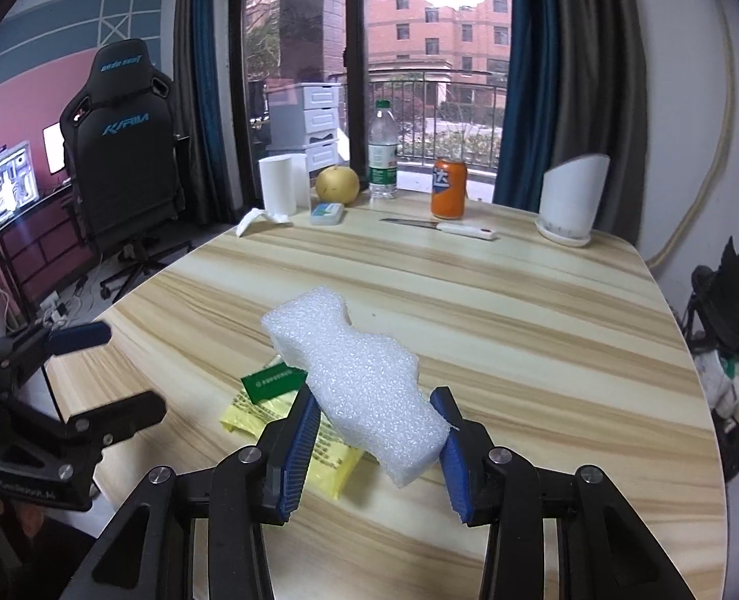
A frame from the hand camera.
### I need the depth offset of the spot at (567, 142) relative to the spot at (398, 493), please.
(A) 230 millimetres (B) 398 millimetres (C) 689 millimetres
(C) 689 millimetres

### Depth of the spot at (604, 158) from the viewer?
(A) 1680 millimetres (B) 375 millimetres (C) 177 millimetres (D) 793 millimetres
(B) 375 millimetres

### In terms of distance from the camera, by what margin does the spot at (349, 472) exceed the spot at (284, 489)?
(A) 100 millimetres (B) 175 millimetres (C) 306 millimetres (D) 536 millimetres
(A) 100 millimetres

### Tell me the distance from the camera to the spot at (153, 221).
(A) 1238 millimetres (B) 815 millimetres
(A) 1238 millimetres

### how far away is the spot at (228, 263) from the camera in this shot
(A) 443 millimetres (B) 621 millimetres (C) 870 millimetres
(A) 443 millimetres

